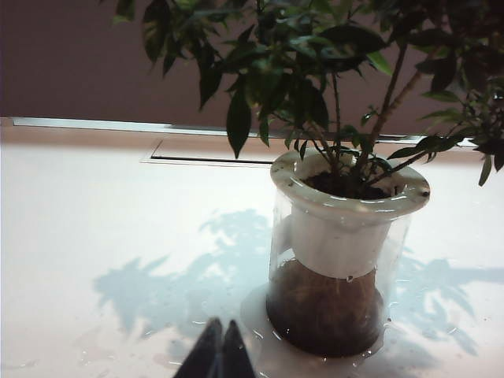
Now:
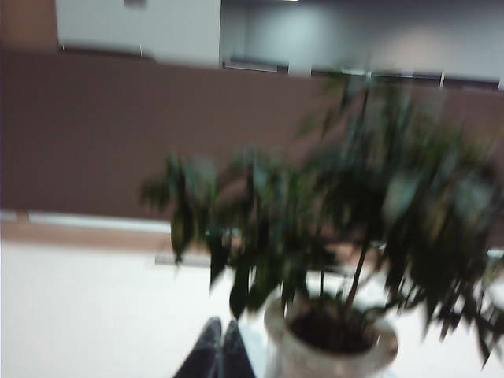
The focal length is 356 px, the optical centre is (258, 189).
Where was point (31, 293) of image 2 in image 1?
[19, 188]
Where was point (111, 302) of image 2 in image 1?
[106, 193]
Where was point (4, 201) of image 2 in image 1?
out of view
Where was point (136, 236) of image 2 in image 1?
[130, 136]
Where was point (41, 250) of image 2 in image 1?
[28, 150]
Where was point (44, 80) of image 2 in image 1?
out of view
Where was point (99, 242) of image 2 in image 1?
[90, 142]
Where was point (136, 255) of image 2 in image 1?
[131, 153]
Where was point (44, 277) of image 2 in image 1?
[33, 174]
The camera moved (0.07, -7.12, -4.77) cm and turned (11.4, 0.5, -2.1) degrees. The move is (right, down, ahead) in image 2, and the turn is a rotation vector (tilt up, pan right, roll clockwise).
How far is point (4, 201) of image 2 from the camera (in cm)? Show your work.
Same point in image 1: out of view, so can't triangulate
Depth: about 76.7 cm
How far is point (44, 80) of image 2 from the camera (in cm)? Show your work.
Same point in image 1: out of view, so can't triangulate
Depth: about 68.7 cm
